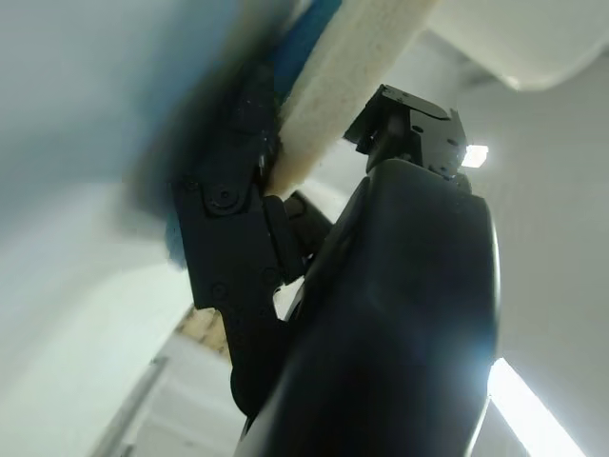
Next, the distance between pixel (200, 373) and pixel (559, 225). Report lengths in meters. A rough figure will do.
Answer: 3.8 m
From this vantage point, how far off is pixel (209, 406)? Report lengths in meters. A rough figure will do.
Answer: 3.4 m
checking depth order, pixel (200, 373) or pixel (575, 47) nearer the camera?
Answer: pixel (575, 47)
